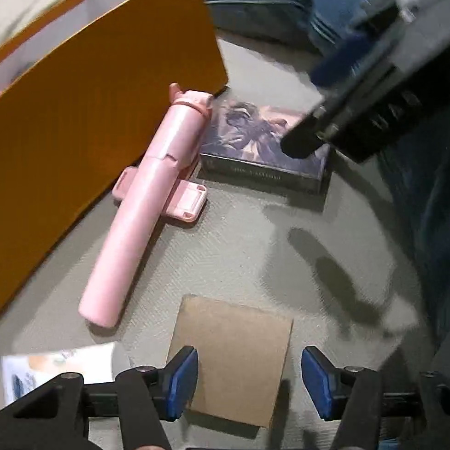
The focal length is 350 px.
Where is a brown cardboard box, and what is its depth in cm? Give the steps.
Position in the image: (241, 344)
Edge pixels: (213, 415), (238, 305)
Size in the image = sqrt((238 - 213)^2 + (415 - 305)^2) = 113 px
True size: about 4.9 cm
Distance = focal length * true size / size in the image = 350 * 4.9 / 113 = 15.2 cm
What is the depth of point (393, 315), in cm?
18.4
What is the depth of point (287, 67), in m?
0.278
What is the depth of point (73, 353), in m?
0.187
